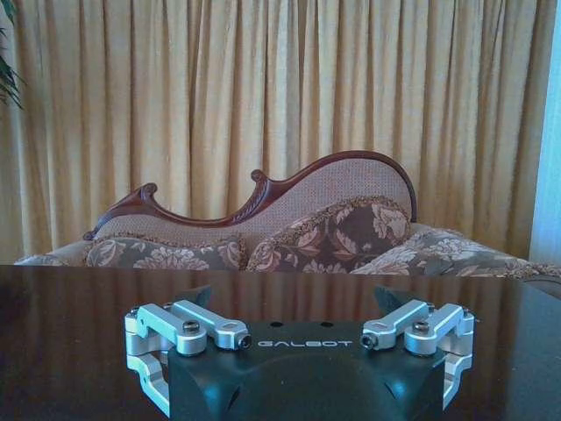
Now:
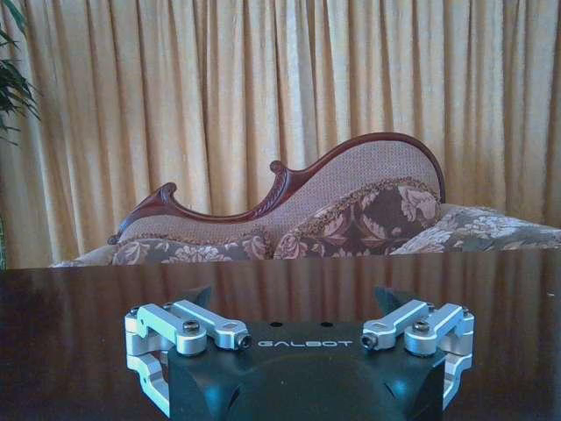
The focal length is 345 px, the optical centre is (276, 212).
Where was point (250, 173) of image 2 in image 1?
[231, 179]
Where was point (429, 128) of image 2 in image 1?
[407, 149]
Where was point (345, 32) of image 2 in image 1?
[334, 50]
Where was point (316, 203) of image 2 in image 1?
[293, 213]
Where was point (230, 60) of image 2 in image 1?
[220, 66]
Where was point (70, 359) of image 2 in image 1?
[41, 354]
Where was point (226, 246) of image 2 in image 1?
[202, 250]
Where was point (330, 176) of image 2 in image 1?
[309, 189]
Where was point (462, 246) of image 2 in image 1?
[425, 266]
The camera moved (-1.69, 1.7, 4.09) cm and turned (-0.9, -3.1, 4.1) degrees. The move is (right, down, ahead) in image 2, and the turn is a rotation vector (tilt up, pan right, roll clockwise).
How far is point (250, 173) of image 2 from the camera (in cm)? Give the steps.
Same point in image 1: (231, 179)
Lens distortion: small
Without the rotation = (231, 179) rotated by (0.9, 3.1, -4.1) degrees = (247, 176)
Disparity in x = 247 − 250 = -3 px, too small to triangulate
Depth ≈ 225.5 cm
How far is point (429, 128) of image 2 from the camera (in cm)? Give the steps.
Same point in image 1: (407, 149)
Lens distortion: small
Without the rotation = (407, 149) rotated by (0.9, 3.1, -4.1) degrees = (424, 132)
Disparity in x = 424 − 429 = -5 px, too small to triangulate
Depth ≈ 215.6 cm
